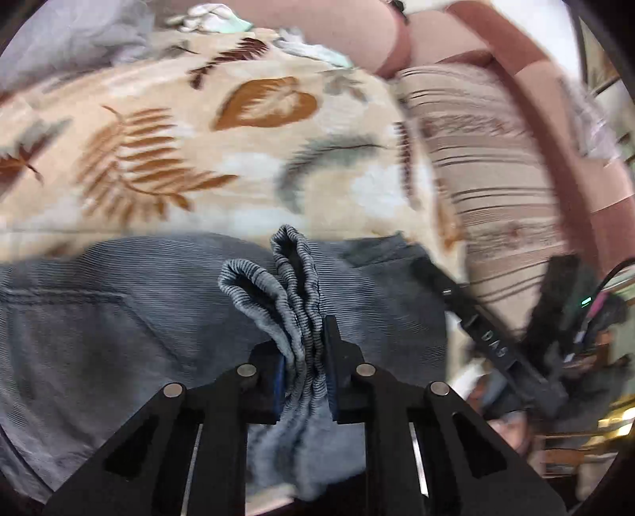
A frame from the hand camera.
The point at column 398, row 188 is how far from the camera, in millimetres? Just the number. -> 341
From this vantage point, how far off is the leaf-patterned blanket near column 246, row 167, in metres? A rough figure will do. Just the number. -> 0.22
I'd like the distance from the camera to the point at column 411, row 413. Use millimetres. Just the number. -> 62
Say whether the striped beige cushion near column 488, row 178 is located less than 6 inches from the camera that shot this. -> no
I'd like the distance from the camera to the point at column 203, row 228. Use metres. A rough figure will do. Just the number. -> 0.18
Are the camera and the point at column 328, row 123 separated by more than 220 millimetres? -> yes
